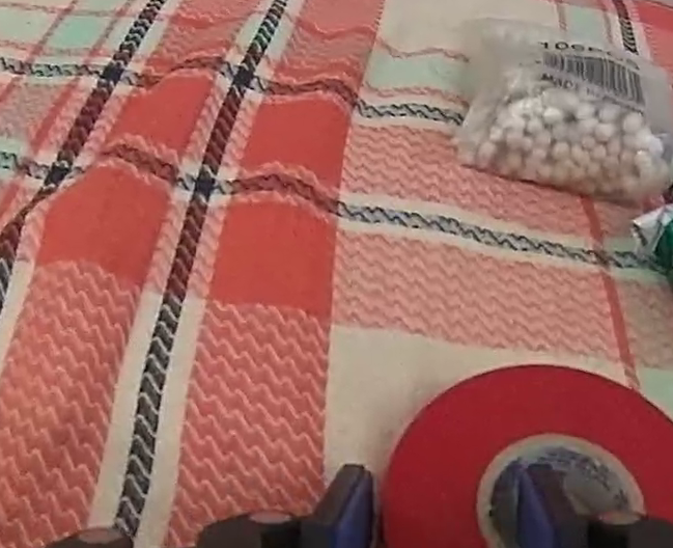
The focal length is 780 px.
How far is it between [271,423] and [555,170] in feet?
0.386

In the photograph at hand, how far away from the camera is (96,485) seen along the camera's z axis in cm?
15.0

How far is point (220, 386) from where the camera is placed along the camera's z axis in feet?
0.556

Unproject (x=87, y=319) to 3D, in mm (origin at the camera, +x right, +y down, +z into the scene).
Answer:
(-59, 10, 176)

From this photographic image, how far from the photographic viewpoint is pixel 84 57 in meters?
0.244

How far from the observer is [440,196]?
8.65 inches

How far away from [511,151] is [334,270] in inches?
2.74

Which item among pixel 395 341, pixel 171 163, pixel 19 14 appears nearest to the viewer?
pixel 395 341

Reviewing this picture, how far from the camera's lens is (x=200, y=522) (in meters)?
0.148

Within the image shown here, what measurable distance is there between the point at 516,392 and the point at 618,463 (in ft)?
0.082

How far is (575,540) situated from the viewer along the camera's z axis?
10.0 centimetres

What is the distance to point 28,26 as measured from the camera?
25.5 cm

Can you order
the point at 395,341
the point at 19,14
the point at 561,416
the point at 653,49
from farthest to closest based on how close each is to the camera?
the point at 653,49 > the point at 19,14 > the point at 395,341 > the point at 561,416

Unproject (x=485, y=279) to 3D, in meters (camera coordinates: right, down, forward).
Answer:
(0.039, 0.001, 0.201)

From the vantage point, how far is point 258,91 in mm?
240

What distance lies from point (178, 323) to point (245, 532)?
90 millimetres

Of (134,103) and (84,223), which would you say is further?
(134,103)

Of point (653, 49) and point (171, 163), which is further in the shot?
point (653, 49)

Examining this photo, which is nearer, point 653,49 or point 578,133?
point 578,133

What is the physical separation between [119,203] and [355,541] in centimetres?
12.1

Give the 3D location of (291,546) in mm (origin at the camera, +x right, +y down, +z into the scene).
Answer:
(-7, 36, 99)

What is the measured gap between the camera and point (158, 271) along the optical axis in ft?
0.619

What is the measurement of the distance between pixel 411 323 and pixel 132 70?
0.420ft
